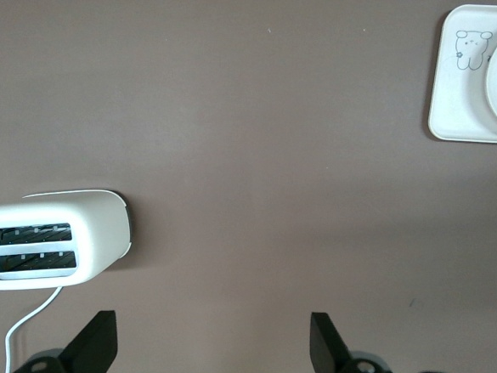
Going 8.2 inches along the direction the fingers point: short of the cream toaster located at (45, 246) still? Write 1 for yes and 0 for no.
Answer: 1
Which way should the end effector shift to line up with the cream toaster located at (45, 246), left or right?
Answer: Going by the photo, left.
